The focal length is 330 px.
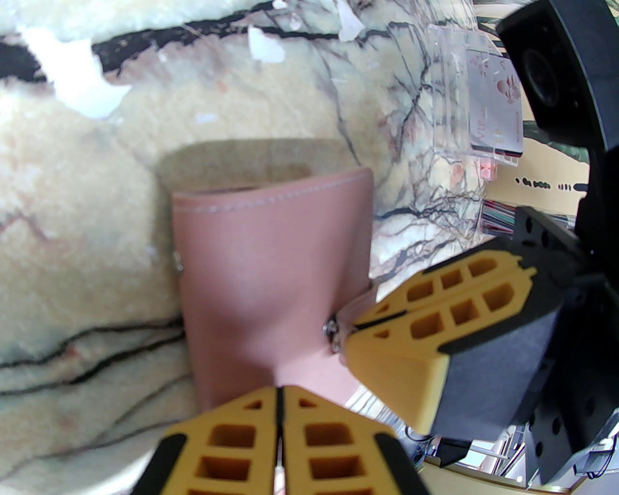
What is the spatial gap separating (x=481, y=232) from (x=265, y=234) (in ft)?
1.753

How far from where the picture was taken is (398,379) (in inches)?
3.20

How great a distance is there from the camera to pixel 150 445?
0.078 meters

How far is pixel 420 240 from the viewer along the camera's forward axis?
210 mm

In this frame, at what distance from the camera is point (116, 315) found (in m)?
0.067

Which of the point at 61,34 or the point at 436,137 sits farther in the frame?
the point at 436,137

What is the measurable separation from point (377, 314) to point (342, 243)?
0.087 feet

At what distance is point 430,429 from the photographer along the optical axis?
0.253ft

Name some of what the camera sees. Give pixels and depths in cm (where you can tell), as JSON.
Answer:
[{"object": "wallet", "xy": [270, 261], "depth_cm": 7.8}, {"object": "clear box", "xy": [445, 86]}]

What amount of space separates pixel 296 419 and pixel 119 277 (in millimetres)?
53

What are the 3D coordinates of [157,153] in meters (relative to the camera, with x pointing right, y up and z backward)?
(-0.028, 0.020, -0.069)

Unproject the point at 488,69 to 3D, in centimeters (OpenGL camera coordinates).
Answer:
(17.6, 14.2, -19.7)

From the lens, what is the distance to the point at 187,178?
76mm

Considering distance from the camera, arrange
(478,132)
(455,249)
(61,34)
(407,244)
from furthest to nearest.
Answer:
(455,249), (478,132), (407,244), (61,34)

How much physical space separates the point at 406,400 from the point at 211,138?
0.092m

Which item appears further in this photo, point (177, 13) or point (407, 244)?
point (407, 244)

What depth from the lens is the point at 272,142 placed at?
0.094 metres

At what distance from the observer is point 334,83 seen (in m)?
0.112
